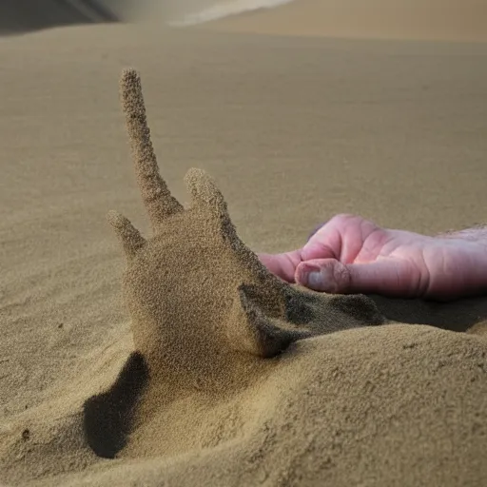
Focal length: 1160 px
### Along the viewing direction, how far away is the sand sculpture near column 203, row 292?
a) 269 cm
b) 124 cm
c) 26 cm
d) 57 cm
d

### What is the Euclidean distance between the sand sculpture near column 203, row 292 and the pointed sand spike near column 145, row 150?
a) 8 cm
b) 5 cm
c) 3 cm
a

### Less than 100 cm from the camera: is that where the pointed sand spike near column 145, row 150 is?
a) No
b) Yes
b

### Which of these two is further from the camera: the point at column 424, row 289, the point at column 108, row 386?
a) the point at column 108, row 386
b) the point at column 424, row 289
b

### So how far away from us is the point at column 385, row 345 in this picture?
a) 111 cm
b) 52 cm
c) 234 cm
b

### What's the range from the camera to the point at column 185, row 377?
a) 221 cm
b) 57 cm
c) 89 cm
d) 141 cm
b

